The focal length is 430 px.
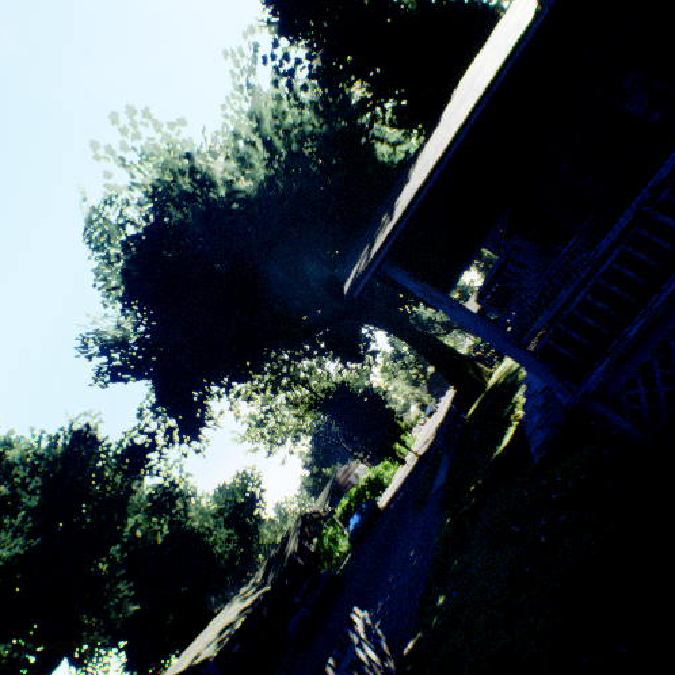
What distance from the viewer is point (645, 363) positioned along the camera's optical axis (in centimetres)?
799

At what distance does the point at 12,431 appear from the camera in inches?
1127

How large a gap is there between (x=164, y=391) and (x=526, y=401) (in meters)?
26.3

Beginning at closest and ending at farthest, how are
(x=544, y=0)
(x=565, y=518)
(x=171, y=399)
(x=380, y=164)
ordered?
(x=544, y=0), (x=565, y=518), (x=380, y=164), (x=171, y=399)

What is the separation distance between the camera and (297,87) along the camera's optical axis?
71.7 ft

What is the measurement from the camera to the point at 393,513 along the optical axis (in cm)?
2708

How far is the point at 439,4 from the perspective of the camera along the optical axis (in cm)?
1691

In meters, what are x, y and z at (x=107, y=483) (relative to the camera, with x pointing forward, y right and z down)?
(31.88, -17.22, 10.90)

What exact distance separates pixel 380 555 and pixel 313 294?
21.6 m

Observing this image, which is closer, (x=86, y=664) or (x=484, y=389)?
(x=484, y=389)

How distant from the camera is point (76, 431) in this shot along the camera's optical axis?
3118cm

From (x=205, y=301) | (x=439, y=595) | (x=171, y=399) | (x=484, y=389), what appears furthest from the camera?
(x=171, y=399)

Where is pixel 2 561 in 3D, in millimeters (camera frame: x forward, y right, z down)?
(23510, -18698, 12490)

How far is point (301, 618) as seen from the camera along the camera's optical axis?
889 inches

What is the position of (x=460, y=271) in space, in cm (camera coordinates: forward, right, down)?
(1645, 458, -247)

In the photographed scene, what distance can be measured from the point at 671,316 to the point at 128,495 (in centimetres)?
3606

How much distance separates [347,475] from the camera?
2671 inches

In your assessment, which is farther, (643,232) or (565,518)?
(565,518)

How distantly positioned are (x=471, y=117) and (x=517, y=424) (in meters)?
10.3

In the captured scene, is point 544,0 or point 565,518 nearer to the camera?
point 544,0

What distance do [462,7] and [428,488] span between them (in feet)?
64.5

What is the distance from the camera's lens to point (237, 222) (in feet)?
79.8

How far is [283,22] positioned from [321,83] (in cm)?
441
